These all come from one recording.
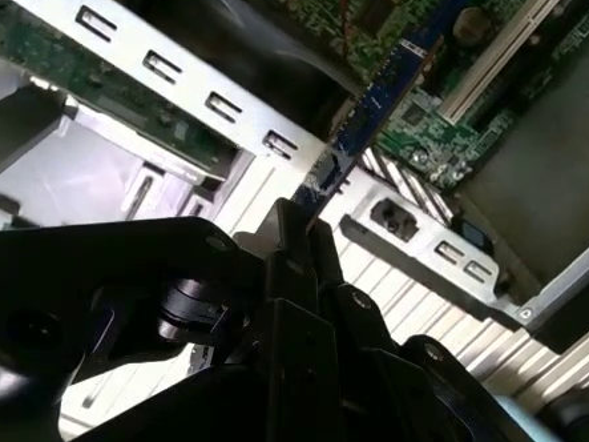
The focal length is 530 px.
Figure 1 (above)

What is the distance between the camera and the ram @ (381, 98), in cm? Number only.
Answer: 14.7
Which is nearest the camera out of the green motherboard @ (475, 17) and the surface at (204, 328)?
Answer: surface at (204, 328)
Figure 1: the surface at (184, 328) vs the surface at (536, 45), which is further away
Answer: surface at (536, 45)
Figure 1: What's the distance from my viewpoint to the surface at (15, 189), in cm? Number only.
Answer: 35.0
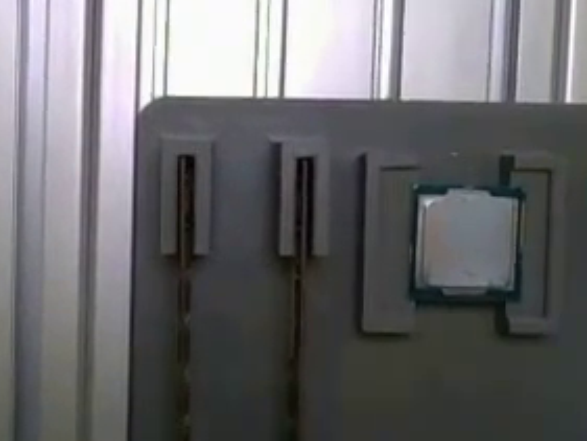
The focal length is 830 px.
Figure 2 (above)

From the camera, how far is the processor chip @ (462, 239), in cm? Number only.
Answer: 26.7
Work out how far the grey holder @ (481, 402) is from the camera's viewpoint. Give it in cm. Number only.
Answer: 28.3
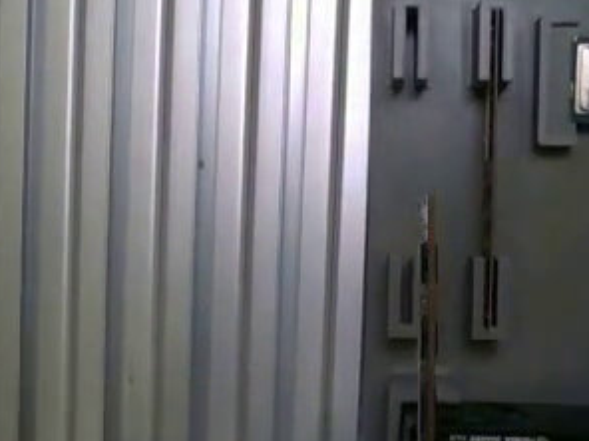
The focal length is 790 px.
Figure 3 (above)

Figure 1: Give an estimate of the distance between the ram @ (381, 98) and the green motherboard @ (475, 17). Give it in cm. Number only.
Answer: 19.6
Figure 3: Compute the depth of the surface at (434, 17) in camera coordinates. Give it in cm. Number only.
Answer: 34.8
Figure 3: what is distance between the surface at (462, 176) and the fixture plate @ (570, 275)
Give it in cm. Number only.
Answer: 6.6
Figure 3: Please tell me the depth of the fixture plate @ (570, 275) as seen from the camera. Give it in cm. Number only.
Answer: 34.3
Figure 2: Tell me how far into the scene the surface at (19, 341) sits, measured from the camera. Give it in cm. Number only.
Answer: 26.9
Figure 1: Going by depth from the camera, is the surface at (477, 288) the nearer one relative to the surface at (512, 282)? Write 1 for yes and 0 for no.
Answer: 1
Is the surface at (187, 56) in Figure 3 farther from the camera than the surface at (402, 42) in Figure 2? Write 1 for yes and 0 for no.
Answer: 1
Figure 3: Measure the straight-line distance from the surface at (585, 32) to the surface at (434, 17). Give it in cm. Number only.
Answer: 6.7
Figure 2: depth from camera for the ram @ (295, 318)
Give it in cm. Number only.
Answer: 27.1
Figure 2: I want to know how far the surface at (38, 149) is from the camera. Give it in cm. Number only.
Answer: 26.7
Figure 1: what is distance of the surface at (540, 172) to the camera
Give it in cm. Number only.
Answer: 29.9
